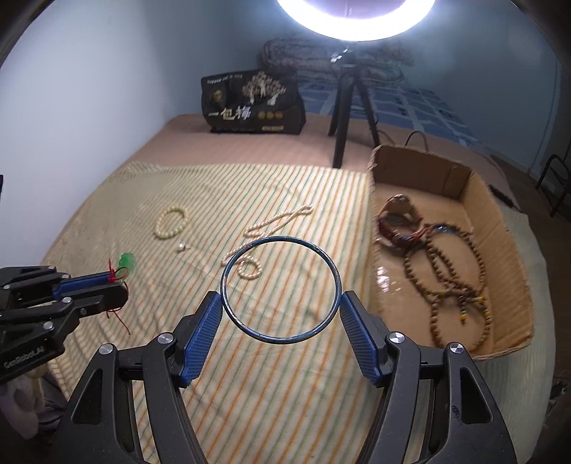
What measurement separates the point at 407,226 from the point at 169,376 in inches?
10.73

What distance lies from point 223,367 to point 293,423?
3.09 inches

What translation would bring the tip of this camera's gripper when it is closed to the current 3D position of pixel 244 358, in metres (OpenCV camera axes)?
(-0.033, 0.070, 0.041)

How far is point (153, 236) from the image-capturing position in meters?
0.277

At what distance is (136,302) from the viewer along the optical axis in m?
0.214

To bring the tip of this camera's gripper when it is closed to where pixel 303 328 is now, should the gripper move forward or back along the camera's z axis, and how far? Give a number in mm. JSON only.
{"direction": "forward", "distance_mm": 55}

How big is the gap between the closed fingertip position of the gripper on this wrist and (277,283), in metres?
0.088

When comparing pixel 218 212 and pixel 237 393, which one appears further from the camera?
pixel 218 212

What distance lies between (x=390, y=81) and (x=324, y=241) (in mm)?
1043

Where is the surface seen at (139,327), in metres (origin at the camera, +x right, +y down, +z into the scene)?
(-0.159, 0.101, 0.193)

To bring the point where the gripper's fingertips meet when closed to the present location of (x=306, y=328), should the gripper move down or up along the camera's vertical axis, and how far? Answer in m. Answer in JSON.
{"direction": "down", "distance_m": 0.045}

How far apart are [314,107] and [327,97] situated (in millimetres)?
143

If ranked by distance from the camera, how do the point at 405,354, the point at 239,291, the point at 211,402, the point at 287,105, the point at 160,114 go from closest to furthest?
the point at 405,354
the point at 211,402
the point at 239,291
the point at 287,105
the point at 160,114

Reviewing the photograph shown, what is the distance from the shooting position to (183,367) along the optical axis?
0.206 feet

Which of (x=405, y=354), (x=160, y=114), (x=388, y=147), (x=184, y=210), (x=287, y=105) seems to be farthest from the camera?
(x=160, y=114)

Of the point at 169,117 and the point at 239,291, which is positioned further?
the point at 169,117

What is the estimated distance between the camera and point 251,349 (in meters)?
0.176

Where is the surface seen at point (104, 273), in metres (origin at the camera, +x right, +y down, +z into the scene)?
(-0.130, 0.027, 0.122)

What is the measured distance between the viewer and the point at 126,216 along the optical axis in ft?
1.025

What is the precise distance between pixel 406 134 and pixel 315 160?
271mm

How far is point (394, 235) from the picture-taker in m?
0.212

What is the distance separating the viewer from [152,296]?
0.217 m

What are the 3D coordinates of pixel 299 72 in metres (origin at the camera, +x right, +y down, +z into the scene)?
(0.092, -0.831, 0.875)

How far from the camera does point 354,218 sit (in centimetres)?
26.1

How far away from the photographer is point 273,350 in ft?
0.571

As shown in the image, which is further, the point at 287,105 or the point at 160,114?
the point at 160,114

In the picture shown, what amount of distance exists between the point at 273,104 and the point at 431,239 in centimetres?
38.1
